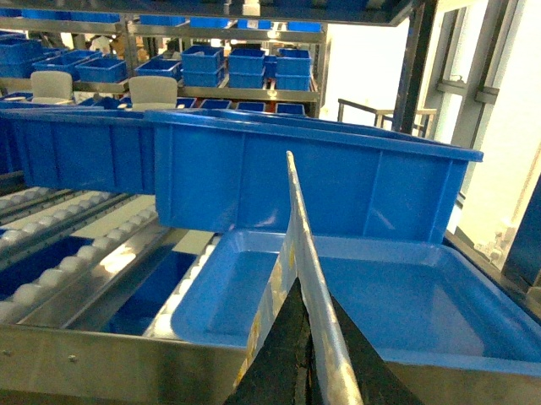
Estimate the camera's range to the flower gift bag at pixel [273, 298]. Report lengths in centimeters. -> I don't see any flower gift bag in this image.
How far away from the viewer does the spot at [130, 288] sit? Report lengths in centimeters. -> About 40.4 cm.
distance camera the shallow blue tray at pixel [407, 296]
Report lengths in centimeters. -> 41.7 cm or so.
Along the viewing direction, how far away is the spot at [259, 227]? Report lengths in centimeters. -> The spot at [259, 227] sits about 51.3 cm away.
